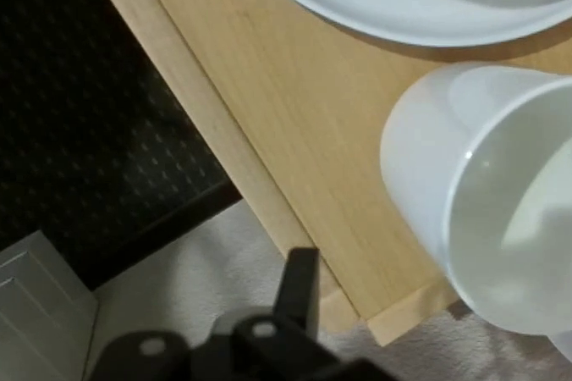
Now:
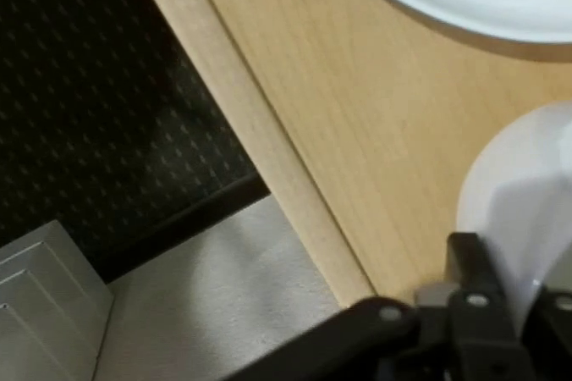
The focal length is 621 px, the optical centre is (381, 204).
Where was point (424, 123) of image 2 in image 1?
[358, 117]
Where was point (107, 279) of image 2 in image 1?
[91, 287]
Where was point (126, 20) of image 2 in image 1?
[98, 36]
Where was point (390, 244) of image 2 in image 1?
[336, 221]
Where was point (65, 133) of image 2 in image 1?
[43, 147]
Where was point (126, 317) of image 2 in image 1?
[111, 319]
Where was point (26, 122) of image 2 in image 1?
[5, 138]
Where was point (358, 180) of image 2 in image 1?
[305, 168]
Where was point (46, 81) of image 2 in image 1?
[22, 98]
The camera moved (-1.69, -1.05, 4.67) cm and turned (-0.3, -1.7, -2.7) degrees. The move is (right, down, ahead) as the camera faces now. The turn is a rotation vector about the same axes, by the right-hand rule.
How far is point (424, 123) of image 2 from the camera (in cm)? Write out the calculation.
In image 1: (358, 117)
Lens distortion: small
With the camera's turn undone = (358, 117) rotated by (0.3, 1.7, 2.7) degrees = (381, 113)
Shift in x = 381 - 424 = -43 px
Pixels from centre = 381 - 381 = 0 px
Depth = (focal length * move right - pixels from centre * move ahead) / shift = (621 * (-1.69) - 0 * 4.67) / (-43) = (-1049.49 - 0) / (-43) = -1049.49 / (-43) = 24.4 cm
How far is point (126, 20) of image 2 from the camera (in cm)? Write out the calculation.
In image 1: (98, 36)
Lens distortion: small
With the camera's turn undone = (98, 36) rotated by (0.3, 1.7, 2.7) degrees = (128, 22)
Shift in x = 128 - 126 = 2 px, too small to triangulate
Depth: about 85.5 cm
